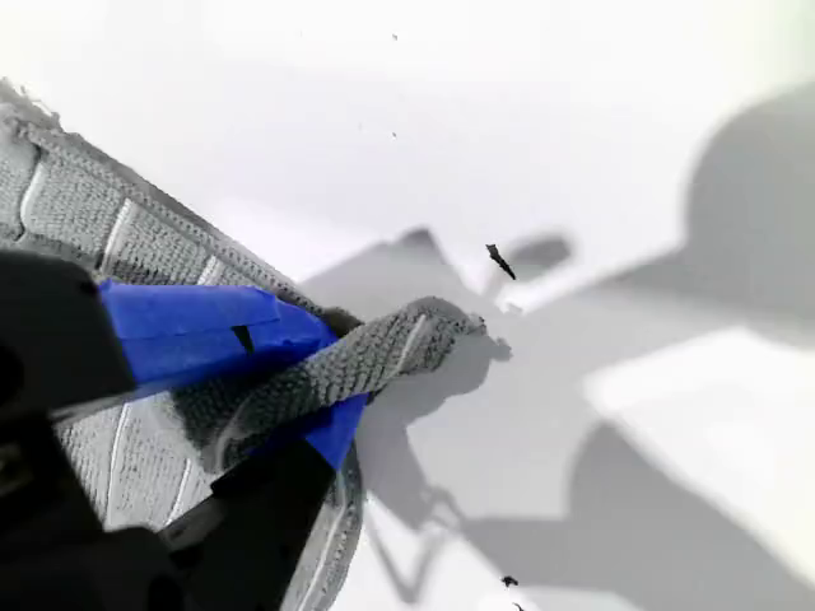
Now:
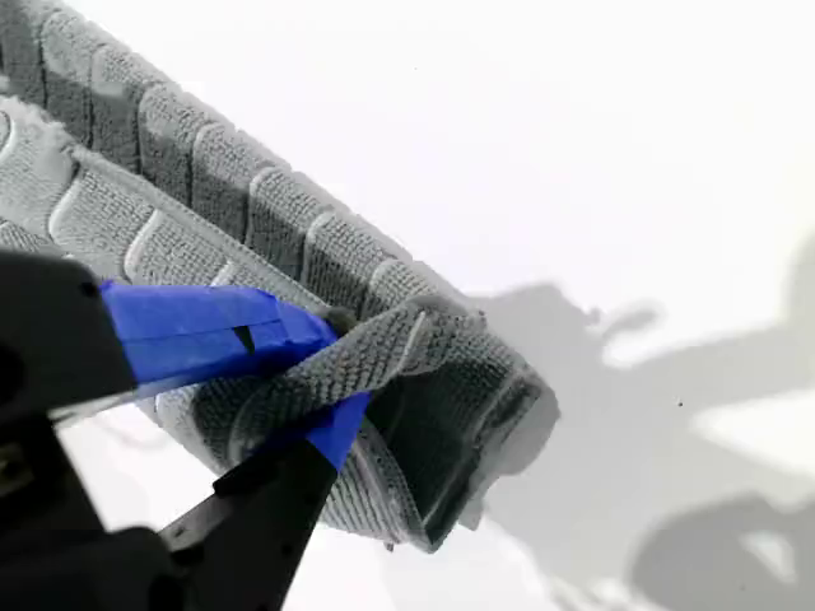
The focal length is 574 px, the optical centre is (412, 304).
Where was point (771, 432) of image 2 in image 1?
out of view
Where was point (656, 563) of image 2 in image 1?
out of view
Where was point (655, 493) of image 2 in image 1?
out of view
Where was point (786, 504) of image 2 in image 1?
out of view
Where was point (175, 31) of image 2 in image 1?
out of view
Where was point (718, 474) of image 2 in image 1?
out of view
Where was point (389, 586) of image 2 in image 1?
out of view
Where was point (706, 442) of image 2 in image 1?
out of view
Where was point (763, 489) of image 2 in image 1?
out of view
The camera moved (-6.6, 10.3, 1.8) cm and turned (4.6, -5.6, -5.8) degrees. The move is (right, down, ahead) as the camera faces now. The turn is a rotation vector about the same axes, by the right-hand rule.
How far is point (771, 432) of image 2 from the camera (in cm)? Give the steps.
Match in image 1: out of view, so can't triangulate
Estimated depth: about 15.2 cm
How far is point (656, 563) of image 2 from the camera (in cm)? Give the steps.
Match in image 1: out of view, so can't triangulate
Estimated depth: about 17.2 cm
